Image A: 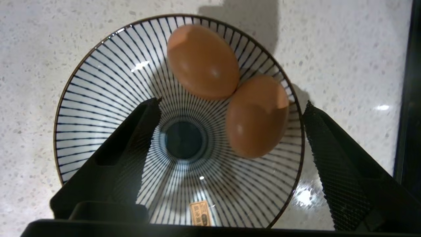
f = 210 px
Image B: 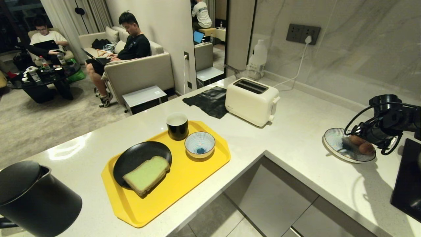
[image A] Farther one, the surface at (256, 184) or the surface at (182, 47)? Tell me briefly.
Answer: The surface at (256, 184), it's more distant.
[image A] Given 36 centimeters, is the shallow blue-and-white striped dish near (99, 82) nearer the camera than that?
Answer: Yes
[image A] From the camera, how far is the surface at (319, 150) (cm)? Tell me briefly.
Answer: Roughly 10.6 centimeters from the viewpoint.
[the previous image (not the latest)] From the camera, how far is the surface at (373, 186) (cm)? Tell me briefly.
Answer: It's 7.4 centimeters away.
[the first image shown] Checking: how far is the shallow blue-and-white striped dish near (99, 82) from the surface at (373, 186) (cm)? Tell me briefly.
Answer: My estimate is 17.7 centimeters.
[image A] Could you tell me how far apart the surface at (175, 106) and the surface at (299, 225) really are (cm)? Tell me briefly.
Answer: approx 14.2 centimeters
